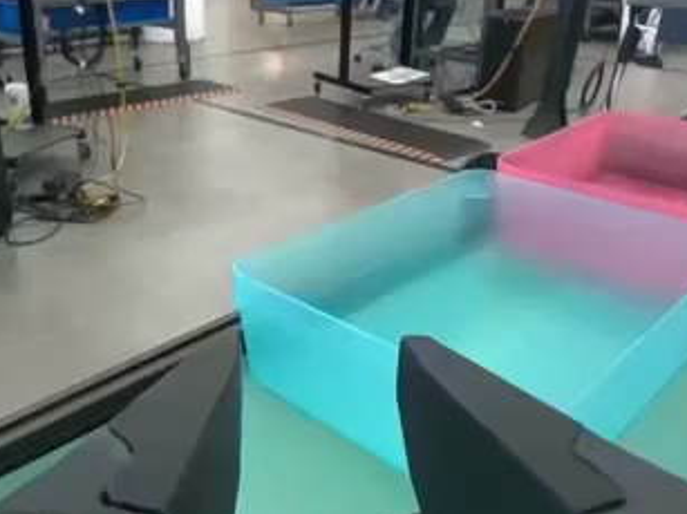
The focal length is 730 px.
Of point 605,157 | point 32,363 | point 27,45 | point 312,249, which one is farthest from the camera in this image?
point 27,45

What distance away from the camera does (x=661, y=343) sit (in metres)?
0.385

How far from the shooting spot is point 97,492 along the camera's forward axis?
0.060 m

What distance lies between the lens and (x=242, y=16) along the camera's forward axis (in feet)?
20.808

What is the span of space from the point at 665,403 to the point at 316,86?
15.344 feet

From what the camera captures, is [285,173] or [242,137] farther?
[242,137]

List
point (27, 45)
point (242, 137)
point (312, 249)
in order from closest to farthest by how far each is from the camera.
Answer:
1. point (312, 249)
2. point (27, 45)
3. point (242, 137)

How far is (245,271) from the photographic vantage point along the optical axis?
0.397 m

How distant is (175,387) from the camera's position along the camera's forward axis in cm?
8.4

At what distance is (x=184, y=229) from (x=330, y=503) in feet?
8.275

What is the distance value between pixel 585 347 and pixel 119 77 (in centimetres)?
470.1

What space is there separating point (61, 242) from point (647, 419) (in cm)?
251.5

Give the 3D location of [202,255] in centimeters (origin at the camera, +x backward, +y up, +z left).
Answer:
(-256.0, 0.4, 51.1)

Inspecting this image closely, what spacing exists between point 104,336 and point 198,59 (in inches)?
157.27

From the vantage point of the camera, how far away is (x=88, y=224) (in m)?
2.761

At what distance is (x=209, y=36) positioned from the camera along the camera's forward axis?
5.994 m

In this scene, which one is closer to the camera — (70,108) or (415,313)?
(415,313)

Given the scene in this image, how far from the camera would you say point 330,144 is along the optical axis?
382.5 cm

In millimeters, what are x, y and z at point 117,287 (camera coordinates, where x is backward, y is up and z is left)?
(-2315, -99, 746)

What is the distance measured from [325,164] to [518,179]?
300.7 cm

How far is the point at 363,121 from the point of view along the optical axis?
13.833ft

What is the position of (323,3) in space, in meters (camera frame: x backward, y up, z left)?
(-6.152, 2.169, 0.188)
